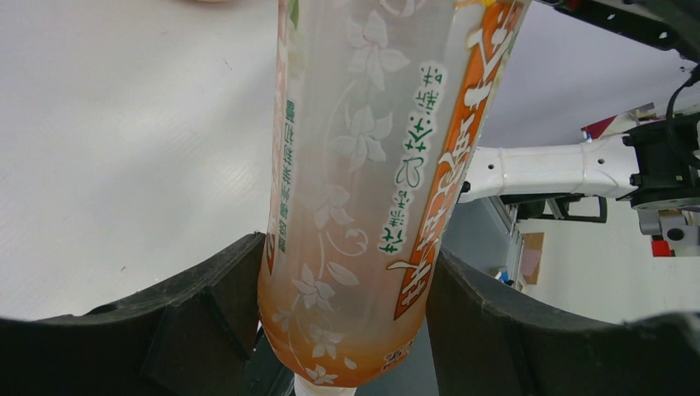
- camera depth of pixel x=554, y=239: 262.4 cm
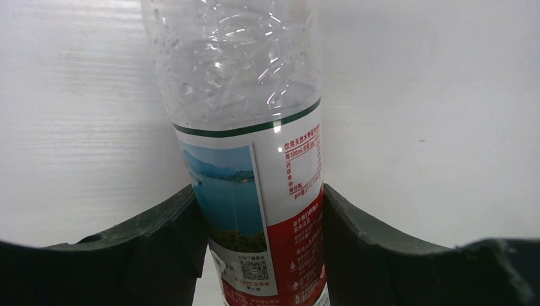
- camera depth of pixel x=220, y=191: 10.1 cm
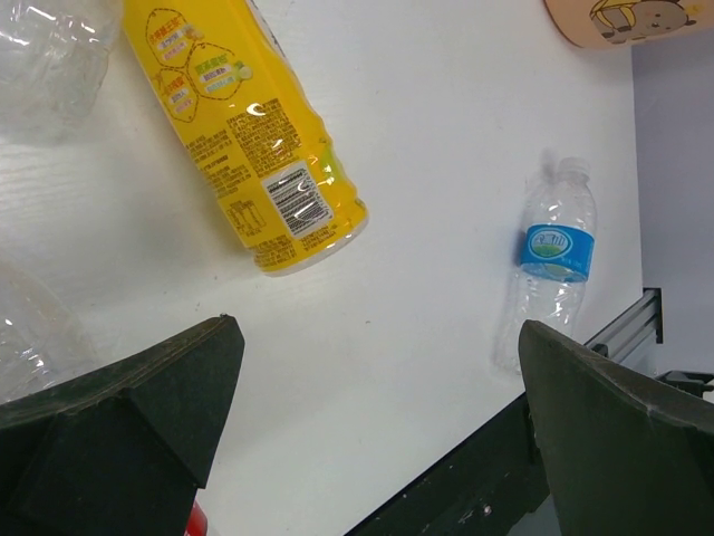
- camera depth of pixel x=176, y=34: 21.0 cm
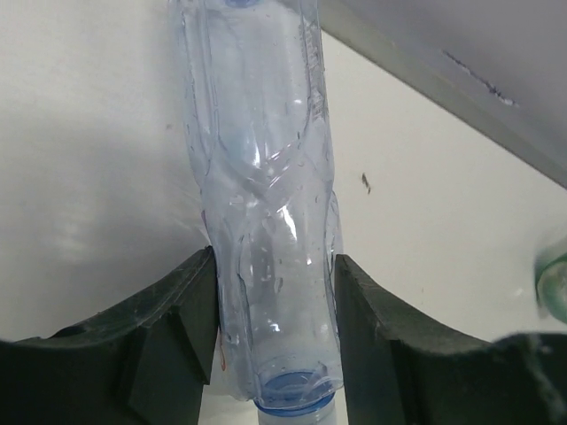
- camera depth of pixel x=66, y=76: 13.7 cm
